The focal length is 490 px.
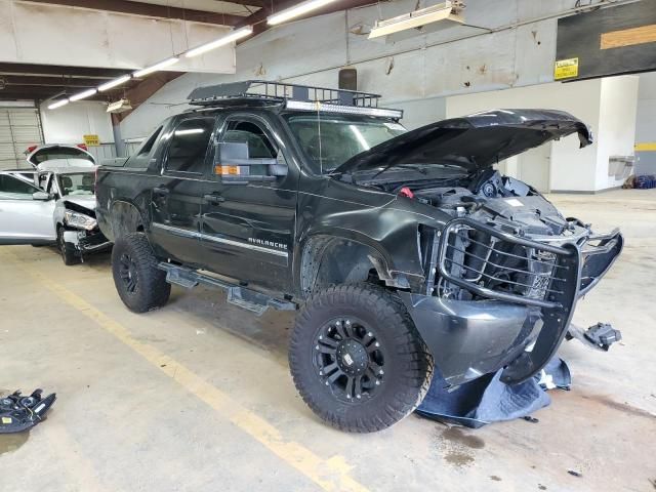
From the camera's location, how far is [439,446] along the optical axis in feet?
8.52

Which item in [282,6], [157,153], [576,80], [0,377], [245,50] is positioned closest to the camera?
[0,377]

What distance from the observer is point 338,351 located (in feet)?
8.90

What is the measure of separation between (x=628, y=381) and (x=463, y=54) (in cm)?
1059

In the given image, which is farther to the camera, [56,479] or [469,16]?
[469,16]

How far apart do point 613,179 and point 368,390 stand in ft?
47.2

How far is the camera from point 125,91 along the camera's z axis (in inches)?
936

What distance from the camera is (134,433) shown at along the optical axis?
9.01 ft

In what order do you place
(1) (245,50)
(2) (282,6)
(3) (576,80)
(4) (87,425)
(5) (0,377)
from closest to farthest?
(4) (87,425) < (5) (0,377) < (3) (576,80) < (2) (282,6) < (1) (245,50)

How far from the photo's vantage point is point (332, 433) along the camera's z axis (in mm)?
2734

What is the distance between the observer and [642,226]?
8562mm

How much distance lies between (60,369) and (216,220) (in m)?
1.57

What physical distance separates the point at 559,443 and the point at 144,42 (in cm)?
1268

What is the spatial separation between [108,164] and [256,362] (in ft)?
9.57

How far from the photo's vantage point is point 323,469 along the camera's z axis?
95.0 inches

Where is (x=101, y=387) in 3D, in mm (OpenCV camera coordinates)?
(-1522, 956, 3277)

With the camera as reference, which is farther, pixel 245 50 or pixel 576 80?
pixel 245 50

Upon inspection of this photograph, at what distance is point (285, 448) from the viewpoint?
259cm

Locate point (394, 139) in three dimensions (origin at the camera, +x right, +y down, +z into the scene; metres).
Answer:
(0.35, -0.57, 2.60)

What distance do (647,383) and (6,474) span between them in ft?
12.5

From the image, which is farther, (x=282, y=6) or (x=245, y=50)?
(x=245, y=50)

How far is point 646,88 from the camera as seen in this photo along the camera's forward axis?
15156 millimetres

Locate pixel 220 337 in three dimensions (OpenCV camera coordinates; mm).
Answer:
(-917, 786, 4168)
